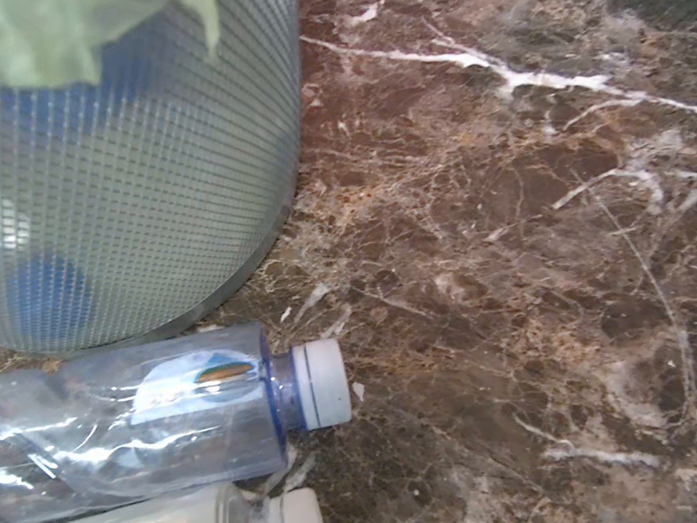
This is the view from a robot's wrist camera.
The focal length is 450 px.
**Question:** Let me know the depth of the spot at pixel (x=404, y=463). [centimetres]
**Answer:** 19 cm.

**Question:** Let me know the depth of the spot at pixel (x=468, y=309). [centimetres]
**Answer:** 22 cm.

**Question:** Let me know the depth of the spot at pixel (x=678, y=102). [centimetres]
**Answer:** 28 cm.

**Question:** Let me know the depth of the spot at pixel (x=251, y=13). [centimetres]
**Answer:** 14 cm.

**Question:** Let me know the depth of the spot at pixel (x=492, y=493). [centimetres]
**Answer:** 19 cm.

